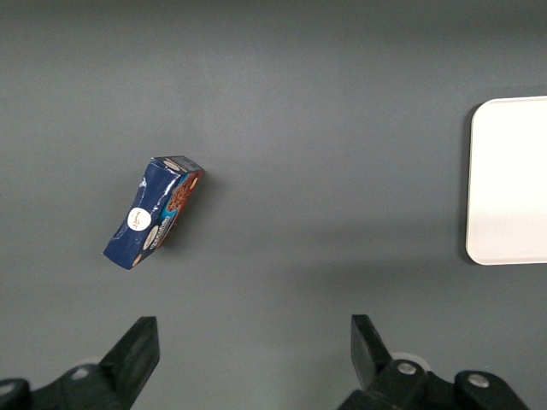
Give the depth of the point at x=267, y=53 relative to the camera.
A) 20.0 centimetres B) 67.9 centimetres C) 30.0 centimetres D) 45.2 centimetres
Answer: D
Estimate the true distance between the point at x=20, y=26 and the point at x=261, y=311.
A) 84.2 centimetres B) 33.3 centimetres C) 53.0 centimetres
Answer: C
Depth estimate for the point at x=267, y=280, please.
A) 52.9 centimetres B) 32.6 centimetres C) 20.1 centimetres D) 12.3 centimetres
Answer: A
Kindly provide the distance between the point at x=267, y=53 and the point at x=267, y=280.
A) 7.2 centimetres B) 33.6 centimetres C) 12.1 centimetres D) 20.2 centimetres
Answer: B
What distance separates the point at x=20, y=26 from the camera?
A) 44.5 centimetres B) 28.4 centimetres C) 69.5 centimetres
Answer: A
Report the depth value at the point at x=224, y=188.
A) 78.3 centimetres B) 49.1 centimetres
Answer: B
